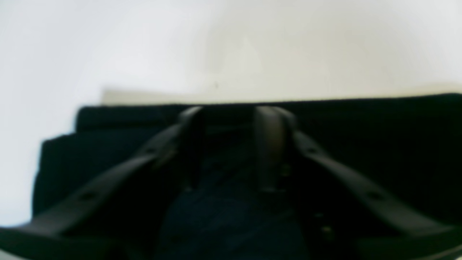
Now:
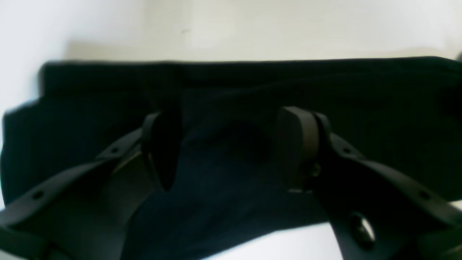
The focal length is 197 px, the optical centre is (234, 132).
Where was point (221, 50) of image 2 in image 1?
[247, 95]
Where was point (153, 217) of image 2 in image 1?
[178, 248]
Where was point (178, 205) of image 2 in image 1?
[202, 238]
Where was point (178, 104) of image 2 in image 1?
[206, 142]
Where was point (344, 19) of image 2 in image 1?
[367, 60]
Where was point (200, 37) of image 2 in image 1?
[229, 85]
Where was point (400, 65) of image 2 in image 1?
[437, 101]
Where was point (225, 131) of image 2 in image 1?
[247, 168]
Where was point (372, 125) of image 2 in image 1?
[411, 165]
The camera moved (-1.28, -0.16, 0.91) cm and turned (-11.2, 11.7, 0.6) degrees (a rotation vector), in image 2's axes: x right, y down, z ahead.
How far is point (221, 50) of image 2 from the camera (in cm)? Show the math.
Same point in image 1: (247, 95)
Lens distortion: small
Without the rotation = (247, 95) rotated by (11.2, -11.7, -0.6) degrees = (205, 53)
Shift in x = 205 - 221 = -16 px
Pixels from centre = 205 - 234 = -29 px
Depth = (focal length × move right - pixels from centre × move ahead) / shift = (197 × (-1.28) - (-29) × 0.91) / (-16) = (-252.16 - (-26.39)) / (-16) = -225.77 / (-16) = 14.1 cm
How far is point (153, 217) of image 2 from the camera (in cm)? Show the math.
Same point in image 1: (178, 248)
Lens distortion: small
Without the rotation = (178, 248) rotated by (11.2, -11.7, -0.6) degrees = (140, 208)
Shift in x = 140 - 153 = -13 px
Pixels from centre = 140 - 234 = -94 px
Depth = (focal length × move right - pixels from centre × move ahead) / shift = (197 × (-1.28) - (-94) × 0.91) / (-13) = (-252.16 - (-85.54)) / (-13) = -166.62 / (-13) = 12.8 cm
